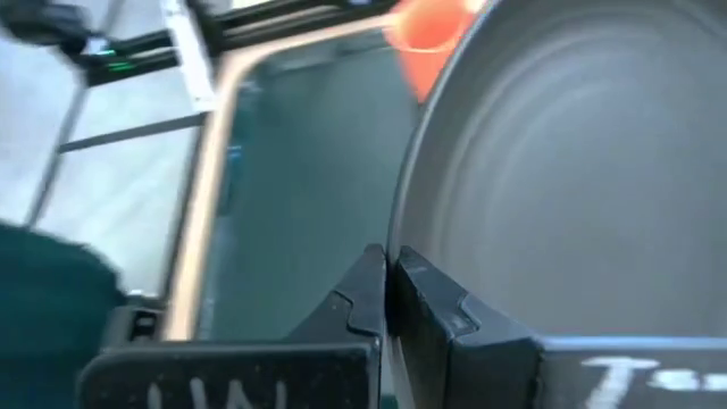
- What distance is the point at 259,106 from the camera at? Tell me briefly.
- About 0.520 m.
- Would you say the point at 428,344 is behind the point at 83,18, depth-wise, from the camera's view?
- nope
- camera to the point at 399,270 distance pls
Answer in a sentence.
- That's 0.092 m.
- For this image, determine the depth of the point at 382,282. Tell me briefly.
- 0.081 m, roughly.
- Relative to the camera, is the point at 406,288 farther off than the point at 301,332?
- yep
